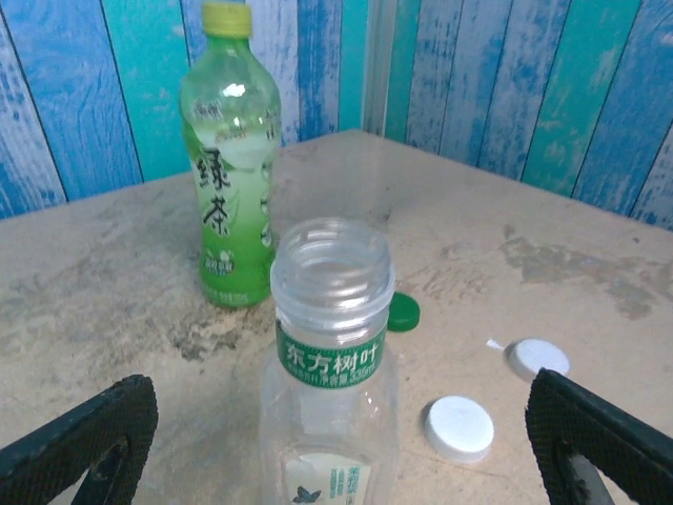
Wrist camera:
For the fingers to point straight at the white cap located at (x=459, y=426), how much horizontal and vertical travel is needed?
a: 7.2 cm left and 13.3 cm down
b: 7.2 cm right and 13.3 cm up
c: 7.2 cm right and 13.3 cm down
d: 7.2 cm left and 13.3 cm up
c: 7.2 cm right and 13.3 cm down
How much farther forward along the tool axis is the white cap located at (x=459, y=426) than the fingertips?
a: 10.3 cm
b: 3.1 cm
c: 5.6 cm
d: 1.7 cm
a: 10.3 cm
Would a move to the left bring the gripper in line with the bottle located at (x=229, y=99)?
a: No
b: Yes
b: Yes
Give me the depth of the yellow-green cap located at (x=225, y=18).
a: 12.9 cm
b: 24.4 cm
b: 24.4 cm
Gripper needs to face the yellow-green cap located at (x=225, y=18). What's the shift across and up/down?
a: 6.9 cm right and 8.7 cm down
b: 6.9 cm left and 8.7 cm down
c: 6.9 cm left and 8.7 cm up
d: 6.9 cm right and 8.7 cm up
c: 6.9 cm left and 8.7 cm up
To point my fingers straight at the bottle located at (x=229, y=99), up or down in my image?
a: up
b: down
a: up
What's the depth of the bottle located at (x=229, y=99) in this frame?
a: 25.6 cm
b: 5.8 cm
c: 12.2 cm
a: 25.6 cm
